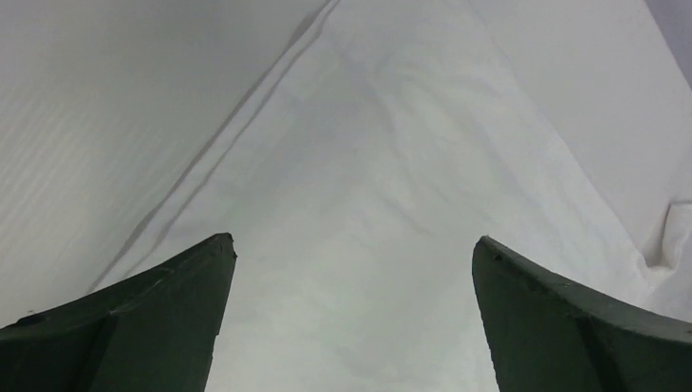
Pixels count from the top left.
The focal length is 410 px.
Which sits further from the lens, the surface at (347, 170) or the surface at (470, 248)? Format: JSON
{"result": "surface at (470, 248)"}
How far is it from the surface at (347, 170) over to the surface at (594, 126), in inches? Format: JSON
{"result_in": 9.3}
Okay, the surface at (672, 296) versus the surface at (594, 126): which one's closer to the camera? Format: JSON
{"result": "surface at (594, 126)"}
In this picture, how far from the camera is the surface at (489, 386), in inches? Format: JSON
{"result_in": 15.0}
